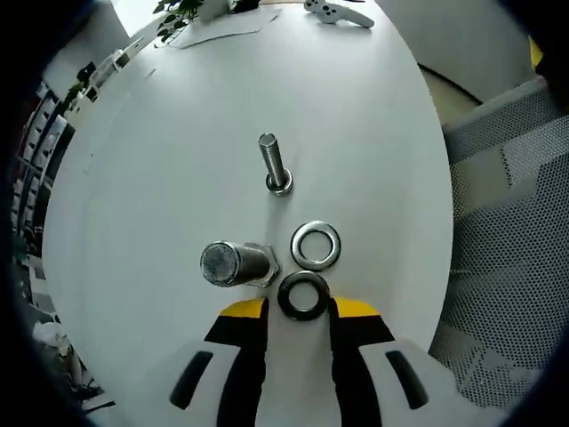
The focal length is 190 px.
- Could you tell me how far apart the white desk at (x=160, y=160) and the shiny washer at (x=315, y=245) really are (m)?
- 0.189 m
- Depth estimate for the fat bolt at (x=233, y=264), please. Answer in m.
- 0.070 m
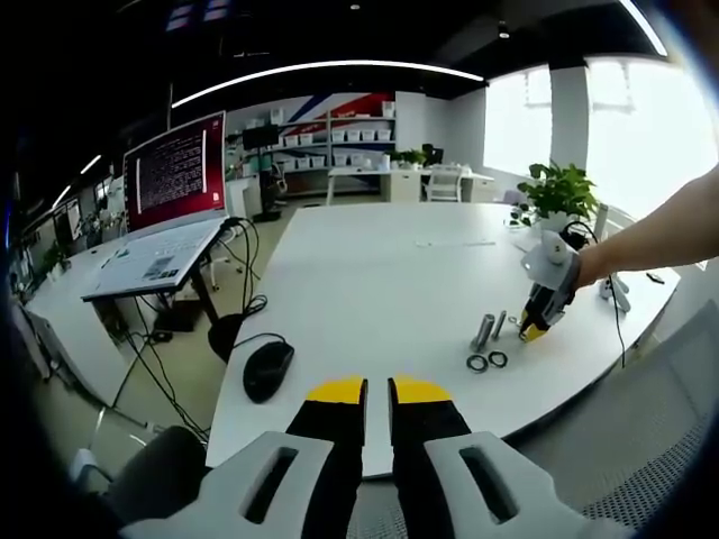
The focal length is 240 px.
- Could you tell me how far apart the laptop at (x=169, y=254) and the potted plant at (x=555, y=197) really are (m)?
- 1.278 m
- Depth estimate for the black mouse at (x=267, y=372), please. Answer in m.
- 0.288 m
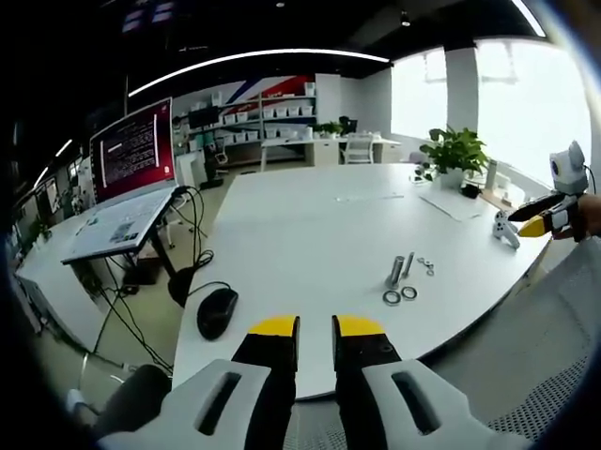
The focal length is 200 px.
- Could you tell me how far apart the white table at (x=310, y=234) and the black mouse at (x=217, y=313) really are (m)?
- 0.327 m
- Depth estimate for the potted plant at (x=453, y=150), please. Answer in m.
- 0.788 m
